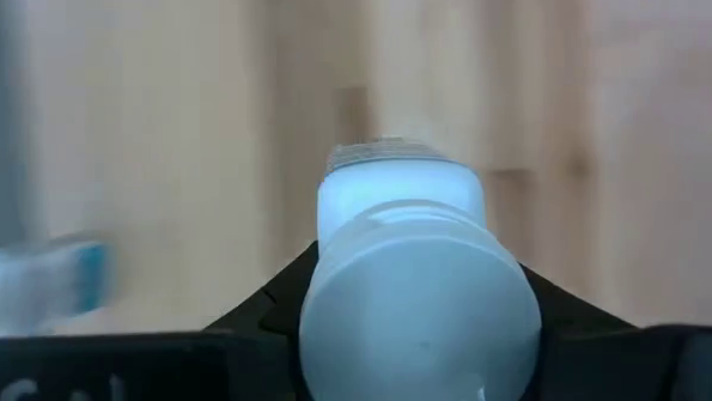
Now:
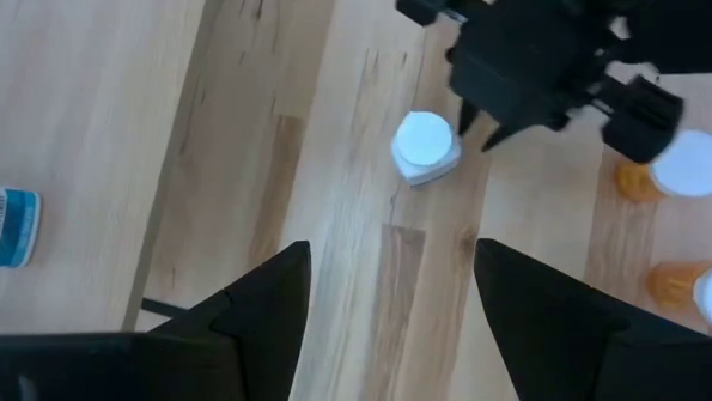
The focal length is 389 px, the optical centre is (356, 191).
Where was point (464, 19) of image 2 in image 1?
moved
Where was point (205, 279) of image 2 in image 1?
hidden
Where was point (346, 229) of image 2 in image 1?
hidden
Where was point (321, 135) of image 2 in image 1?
[393, 97]
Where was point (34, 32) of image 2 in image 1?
[98, 84]
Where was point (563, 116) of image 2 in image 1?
moved
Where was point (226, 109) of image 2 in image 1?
[286, 98]
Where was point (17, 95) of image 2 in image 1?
[107, 152]
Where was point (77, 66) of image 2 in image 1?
[152, 105]
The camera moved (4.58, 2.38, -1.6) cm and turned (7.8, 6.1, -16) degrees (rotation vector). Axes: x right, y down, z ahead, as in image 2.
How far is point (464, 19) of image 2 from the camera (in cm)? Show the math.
Same point in image 1: it moved, so can't triangulate
Depth by eye ≈ 23.3 cm
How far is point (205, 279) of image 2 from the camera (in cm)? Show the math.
Same point in image 1: hidden, so can't triangulate
Depth by eye ≈ 37.7 cm
